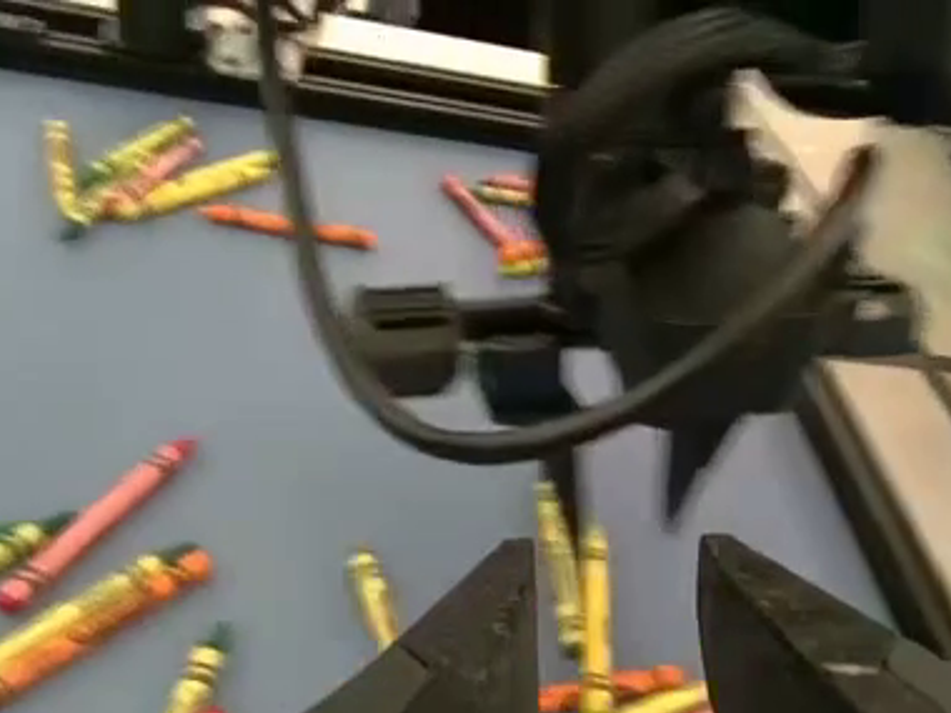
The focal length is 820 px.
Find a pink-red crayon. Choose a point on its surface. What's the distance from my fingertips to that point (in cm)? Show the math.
Where the fingertips would meet: pixel (617, 588), depth ≈ 10.9 cm
Pink-red crayon: pixel (146, 476), depth ≈ 30.1 cm
Forward = object depth − fingertip depth = 30.1 − 10.9 = 19.2 cm
Right of the fingertips ≈ -15.5 cm
Down from the fingertips ≈ -0.8 cm
Total distance = √(forward² + right² + down²) = √(19.2² + (-15.5)² + (-0.8)²) = 24.7 cm
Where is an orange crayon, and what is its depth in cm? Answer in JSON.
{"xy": [223, 213], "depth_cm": 42.7}
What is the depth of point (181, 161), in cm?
45.5
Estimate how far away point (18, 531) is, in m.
0.274
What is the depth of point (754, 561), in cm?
9.6
